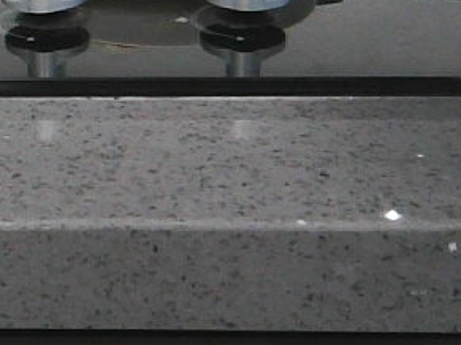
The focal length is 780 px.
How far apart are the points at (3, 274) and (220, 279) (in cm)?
6.6
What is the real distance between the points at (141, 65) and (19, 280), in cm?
63.4
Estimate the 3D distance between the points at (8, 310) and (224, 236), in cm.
7.2
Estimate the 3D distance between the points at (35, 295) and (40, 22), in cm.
15.3
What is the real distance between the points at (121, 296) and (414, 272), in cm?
8.9
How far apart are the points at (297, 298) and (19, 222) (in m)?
0.088
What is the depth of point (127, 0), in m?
0.401
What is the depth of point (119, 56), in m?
0.864
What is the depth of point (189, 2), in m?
0.396
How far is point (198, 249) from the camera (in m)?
0.234
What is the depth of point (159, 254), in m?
0.235
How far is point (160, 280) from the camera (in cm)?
23.9
